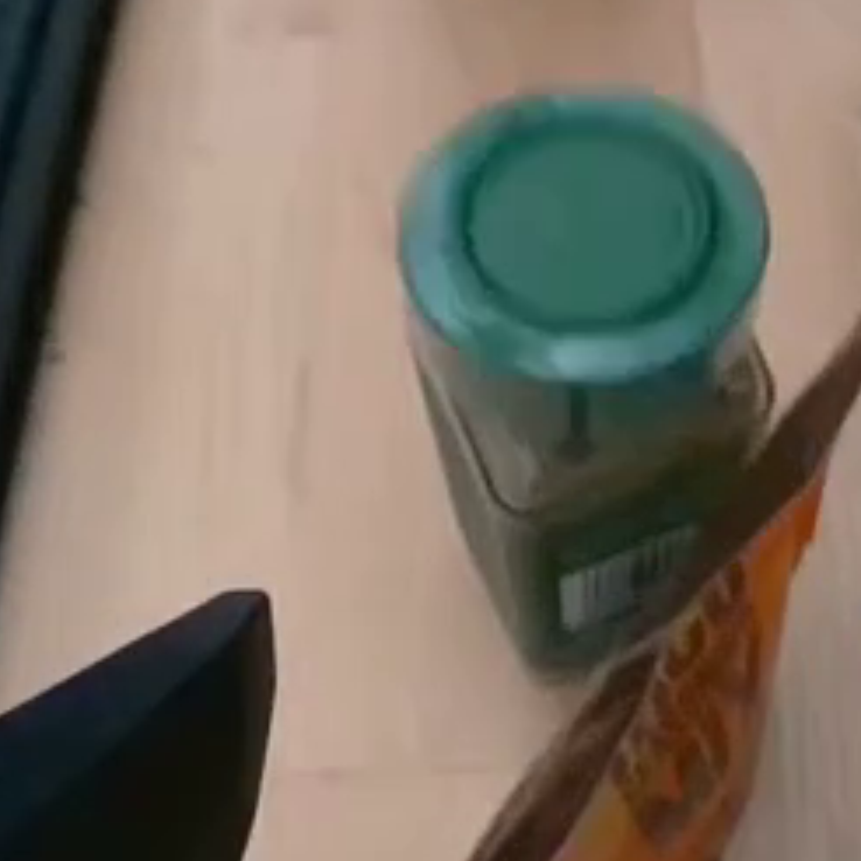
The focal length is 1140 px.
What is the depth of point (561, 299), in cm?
12.6
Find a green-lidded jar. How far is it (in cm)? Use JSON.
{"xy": [582, 211], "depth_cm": 13.2}
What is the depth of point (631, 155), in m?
0.14
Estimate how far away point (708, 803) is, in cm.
17.1
